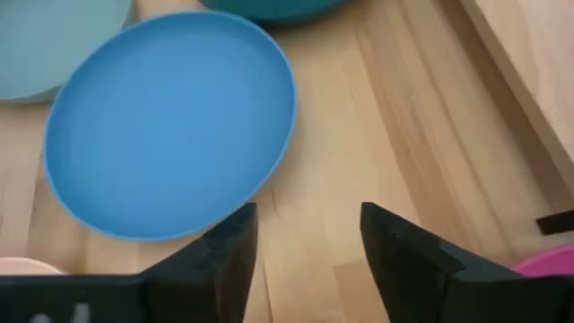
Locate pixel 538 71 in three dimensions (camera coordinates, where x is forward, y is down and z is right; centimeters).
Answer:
(18.4, -5.9, 16.1)

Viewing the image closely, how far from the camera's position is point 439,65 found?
0.24m

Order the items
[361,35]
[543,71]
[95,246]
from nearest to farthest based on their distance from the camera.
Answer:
[543,71], [95,246], [361,35]

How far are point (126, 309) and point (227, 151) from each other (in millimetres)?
205

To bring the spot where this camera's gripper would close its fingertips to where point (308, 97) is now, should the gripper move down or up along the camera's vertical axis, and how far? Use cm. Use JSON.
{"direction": "up", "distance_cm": 7.5}

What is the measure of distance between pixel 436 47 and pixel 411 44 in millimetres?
21

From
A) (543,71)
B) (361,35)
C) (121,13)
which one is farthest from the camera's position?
(121,13)

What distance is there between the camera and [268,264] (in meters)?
0.21

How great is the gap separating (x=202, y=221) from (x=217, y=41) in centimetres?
15.9

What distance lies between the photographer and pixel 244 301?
85 millimetres

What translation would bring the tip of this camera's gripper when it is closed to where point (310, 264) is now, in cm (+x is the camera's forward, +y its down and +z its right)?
(9.4, 5.2, 0.7)

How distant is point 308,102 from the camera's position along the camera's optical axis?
247 millimetres

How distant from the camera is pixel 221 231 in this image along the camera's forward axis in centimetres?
8.0

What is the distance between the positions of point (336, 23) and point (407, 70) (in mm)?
81

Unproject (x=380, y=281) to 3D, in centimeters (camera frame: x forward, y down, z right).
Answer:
(8.8, 3.6, 2.9)

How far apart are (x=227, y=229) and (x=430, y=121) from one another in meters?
0.20

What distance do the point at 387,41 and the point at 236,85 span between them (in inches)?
5.52

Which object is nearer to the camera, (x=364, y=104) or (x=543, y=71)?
(x=543, y=71)

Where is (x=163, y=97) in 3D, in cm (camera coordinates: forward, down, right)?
(25.9, -5.9, -10.9)

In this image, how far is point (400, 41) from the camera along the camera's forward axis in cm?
25.8

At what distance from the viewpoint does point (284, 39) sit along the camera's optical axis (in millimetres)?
273

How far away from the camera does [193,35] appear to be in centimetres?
26.3

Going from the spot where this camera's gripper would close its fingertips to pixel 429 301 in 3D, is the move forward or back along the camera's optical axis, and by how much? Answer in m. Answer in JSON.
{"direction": "back", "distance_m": 0.046}

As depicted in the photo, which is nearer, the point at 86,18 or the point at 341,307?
the point at 341,307

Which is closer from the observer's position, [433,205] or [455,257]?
[455,257]

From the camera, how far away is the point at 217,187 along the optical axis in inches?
8.88

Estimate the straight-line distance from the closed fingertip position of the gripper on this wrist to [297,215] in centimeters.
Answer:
10.8
